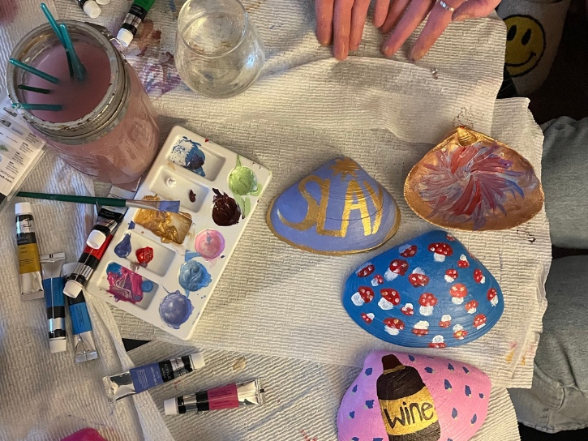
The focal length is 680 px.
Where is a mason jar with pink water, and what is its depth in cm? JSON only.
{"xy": [87, 104], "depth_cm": 51.6}
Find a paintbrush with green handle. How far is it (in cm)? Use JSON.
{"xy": [107, 201], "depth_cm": 64.1}
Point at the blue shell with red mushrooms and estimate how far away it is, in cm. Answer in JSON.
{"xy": [425, 293], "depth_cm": 63.9}
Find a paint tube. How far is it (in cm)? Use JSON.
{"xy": [54, 300], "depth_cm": 63.7}
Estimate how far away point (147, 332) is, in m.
0.661
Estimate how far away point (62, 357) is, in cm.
64.0
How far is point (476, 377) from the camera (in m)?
0.655
